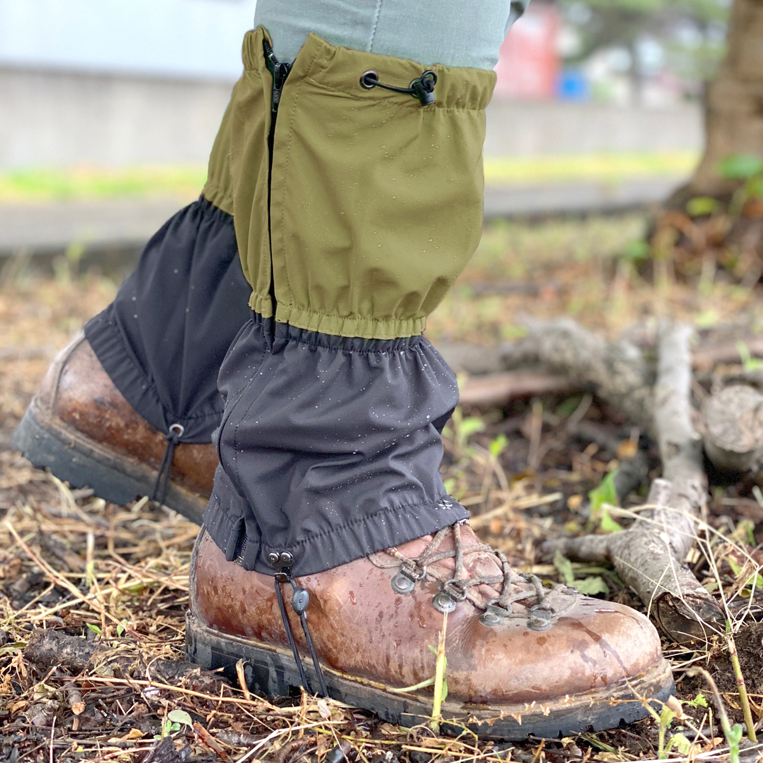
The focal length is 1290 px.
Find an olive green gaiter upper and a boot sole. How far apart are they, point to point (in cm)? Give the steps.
Olive green gaiter upper: pixel (352, 187), depth ≈ 74.9 cm
Boot sole: pixel (418, 707), depth ≈ 77.2 cm
Offset in the image plane ≈ 31.0 cm
Depth offset = 77.2 - 74.9 = 2.3 cm
Straight-line distance = sqrt(offset in the image plane^2 + depth offset^2) = sqrt(31.0^2 + 2.3^2) = 31.1 cm
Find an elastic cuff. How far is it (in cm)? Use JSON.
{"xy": [327, 540], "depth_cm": 79.0}
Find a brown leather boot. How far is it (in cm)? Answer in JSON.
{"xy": [400, 632], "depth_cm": 77.9}
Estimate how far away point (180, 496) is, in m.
0.958
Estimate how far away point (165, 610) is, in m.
0.907
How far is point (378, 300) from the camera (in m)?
0.763
